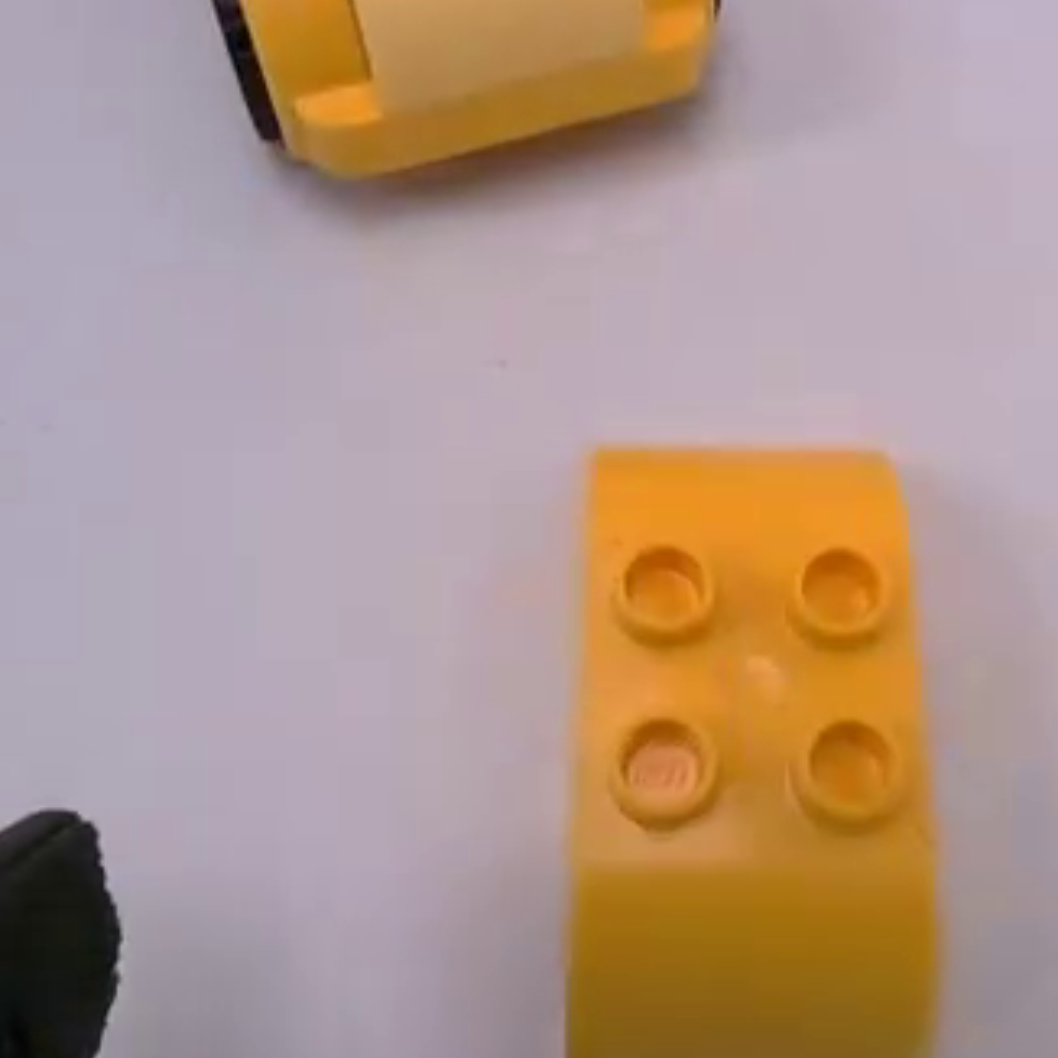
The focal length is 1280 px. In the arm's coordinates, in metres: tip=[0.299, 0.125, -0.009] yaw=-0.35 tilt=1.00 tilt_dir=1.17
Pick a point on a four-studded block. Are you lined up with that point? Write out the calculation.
Four-studded block: pixel (757, 764)
Where the gripper would land, going straight down: (705, 906)
Error right in the picture ~ 0.004 m
Error up in the picture ~ 0.011 m
Picture right, in the arm's axes = (cos(yaw), sin(yaw)) = (cos(-0.35), sin(-0.35)) = (0.939, -0.343)
Picture up, in the arm's axes = (-sin(yaw), cos(yaw)) = (0.343, 0.939)
Move = error right * picture right + error up * picture up = 0.004 * (0.939, -0.343) + 0.011 * (0.343, 0.939) = (0.008, 0.009) m
Goal = tip + move = (0.299, 0.125) + (0.008, 0.009) = (0.307, 0.134) m
Distance to move = sqrt(0.008**2 + 0.009**2) = 0.012 m
Lined up (within 0.02 m)? 0.012 < 0.02, so yes
